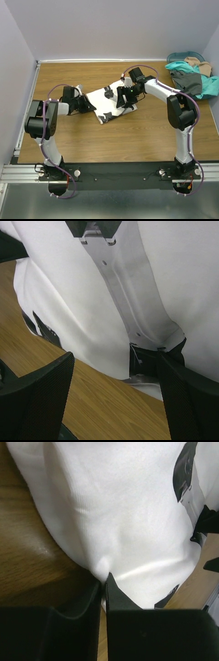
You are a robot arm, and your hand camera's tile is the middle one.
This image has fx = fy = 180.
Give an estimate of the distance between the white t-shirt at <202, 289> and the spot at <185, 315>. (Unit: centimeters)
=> Around 1.8 centimeters, point to point.
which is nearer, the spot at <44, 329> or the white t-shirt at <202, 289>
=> It's the white t-shirt at <202, 289>.
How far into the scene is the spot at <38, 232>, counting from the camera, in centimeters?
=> Looks like 14.2 centimeters.
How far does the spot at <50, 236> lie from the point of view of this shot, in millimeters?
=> Maybe 138 millimeters.
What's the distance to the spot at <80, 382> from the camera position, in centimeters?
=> It's about 26.8 centimeters away.
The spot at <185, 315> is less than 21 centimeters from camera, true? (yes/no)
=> Yes.
